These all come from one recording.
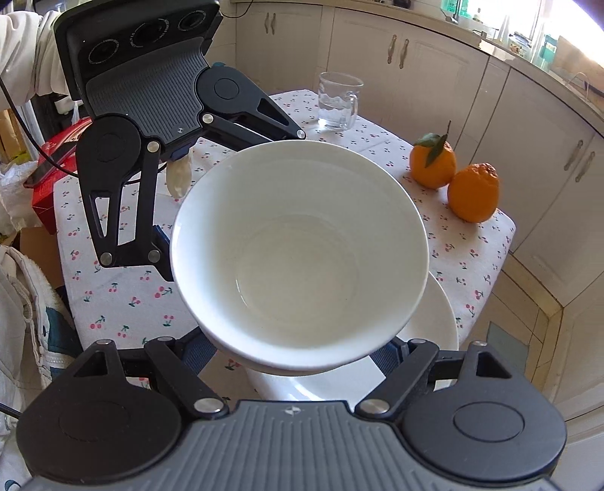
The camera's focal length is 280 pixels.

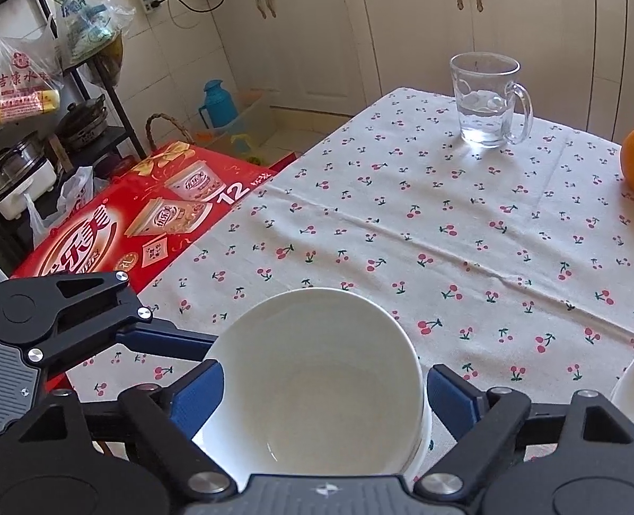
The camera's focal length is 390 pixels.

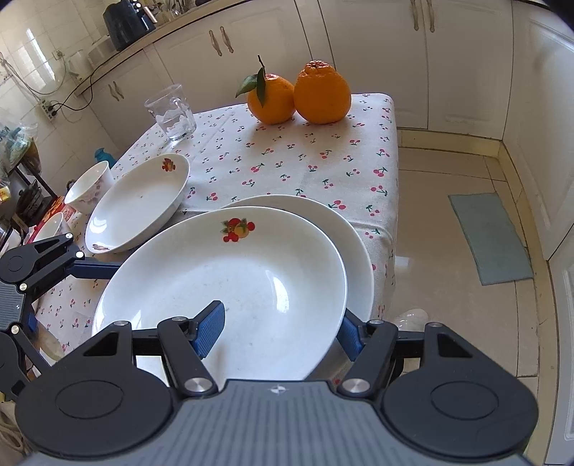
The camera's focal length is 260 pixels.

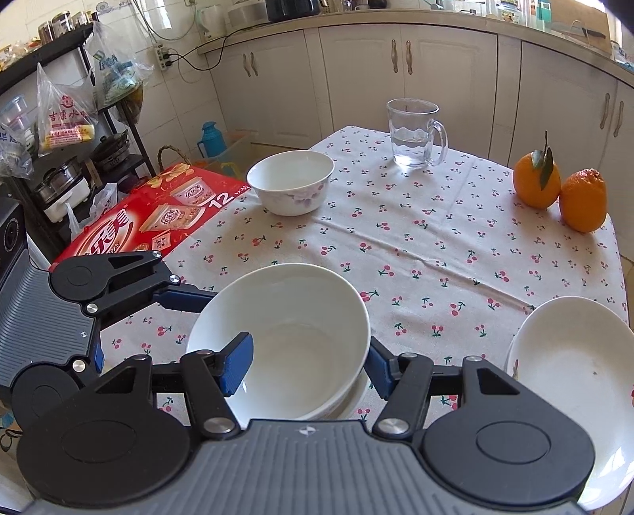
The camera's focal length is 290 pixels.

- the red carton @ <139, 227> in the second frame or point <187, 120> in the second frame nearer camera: The red carton @ <139, 227> in the second frame
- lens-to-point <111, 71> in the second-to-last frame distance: 110.4 cm
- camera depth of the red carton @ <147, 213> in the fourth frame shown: 51.1 cm
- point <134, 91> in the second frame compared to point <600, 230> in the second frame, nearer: Point <600, 230> in the second frame
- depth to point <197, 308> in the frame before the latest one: 17.0 cm
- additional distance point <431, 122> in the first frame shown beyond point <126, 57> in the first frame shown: 85.6 cm
